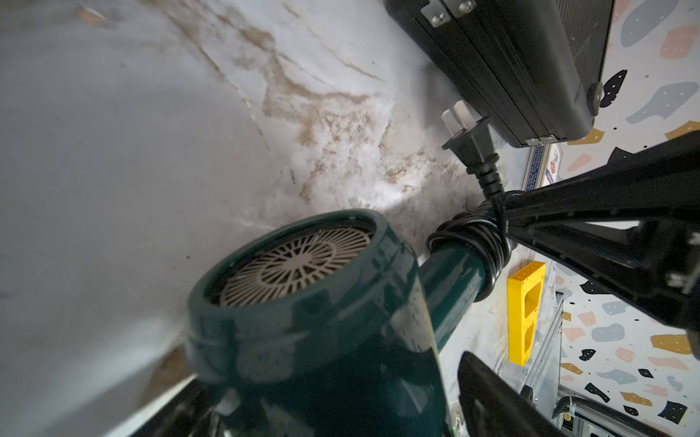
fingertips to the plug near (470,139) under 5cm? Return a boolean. false
